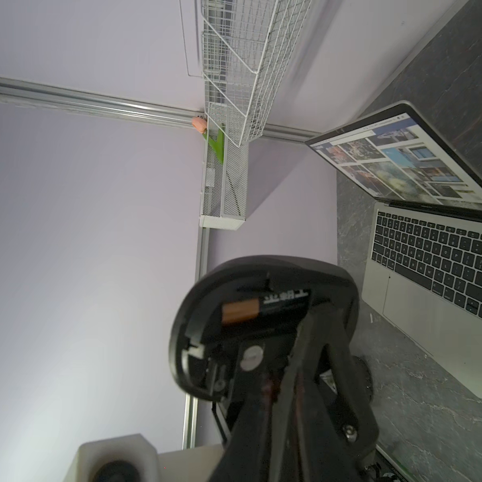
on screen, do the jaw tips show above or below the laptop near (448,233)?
Below.
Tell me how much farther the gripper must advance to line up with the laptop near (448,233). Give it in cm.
30.7 centimeters.
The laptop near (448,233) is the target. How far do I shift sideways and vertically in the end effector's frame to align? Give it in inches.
Right: 9.9 inches, down: 3.7 inches.
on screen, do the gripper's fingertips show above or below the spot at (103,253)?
Below.
